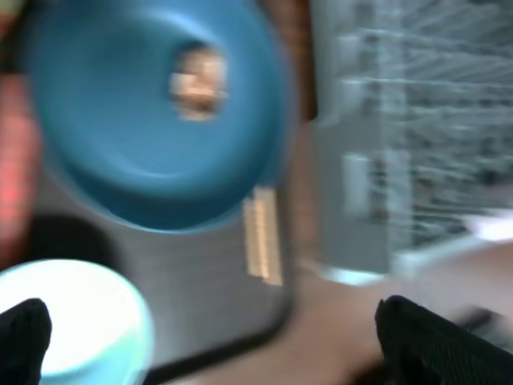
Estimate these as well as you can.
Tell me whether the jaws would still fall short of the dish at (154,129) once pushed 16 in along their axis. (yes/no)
No.

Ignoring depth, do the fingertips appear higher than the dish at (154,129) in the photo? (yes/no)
No.

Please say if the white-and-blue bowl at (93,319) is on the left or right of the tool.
Left.

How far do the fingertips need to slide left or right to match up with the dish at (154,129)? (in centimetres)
5.1 cm to the left.

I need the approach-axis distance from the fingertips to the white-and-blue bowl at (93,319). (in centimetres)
12.8 cm.

